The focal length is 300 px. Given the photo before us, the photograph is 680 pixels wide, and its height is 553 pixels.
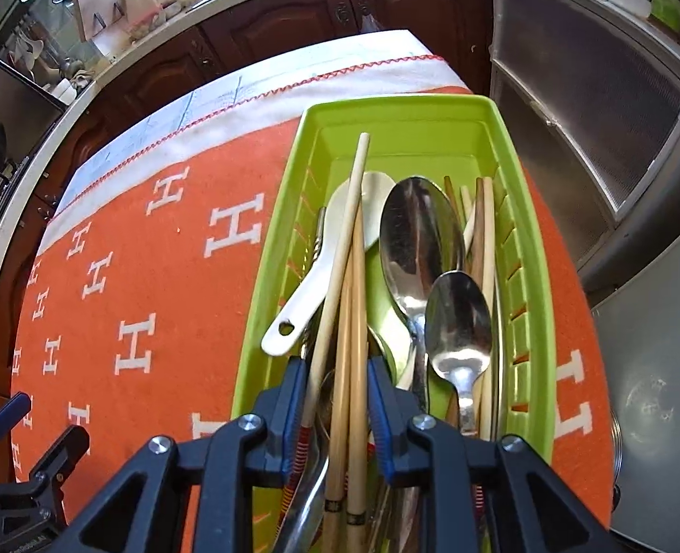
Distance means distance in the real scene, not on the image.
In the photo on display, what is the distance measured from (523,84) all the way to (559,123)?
0.513 ft

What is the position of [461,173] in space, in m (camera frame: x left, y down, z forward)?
(-0.078, -0.066, 0.174)

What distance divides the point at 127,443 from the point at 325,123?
261mm

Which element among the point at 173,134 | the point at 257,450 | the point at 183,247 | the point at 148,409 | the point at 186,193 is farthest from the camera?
the point at 173,134

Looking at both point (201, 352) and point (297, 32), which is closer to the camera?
point (201, 352)

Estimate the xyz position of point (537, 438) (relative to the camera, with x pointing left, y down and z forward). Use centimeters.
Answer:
(-7.0, 5.6, 7.7)

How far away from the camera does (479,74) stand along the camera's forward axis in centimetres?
67.8

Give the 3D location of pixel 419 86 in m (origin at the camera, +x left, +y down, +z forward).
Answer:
(-0.073, -0.175, 0.228)

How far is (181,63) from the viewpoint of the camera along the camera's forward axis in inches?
21.79

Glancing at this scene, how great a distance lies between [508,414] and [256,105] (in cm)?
33.0

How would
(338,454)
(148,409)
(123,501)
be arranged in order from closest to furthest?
(123,501), (338,454), (148,409)

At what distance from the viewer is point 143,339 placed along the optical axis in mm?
180

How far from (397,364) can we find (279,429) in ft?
0.243

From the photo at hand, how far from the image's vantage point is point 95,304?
0.211m

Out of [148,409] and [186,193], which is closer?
[148,409]

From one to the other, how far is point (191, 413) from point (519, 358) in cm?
17.7

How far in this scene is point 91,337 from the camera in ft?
0.643

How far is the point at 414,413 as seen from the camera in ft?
0.251

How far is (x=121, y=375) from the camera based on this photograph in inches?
6.78

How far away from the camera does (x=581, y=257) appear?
50.2 centimetres

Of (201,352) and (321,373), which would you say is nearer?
(321,373)

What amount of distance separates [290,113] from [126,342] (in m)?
0.242

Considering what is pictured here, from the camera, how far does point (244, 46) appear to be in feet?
1.850
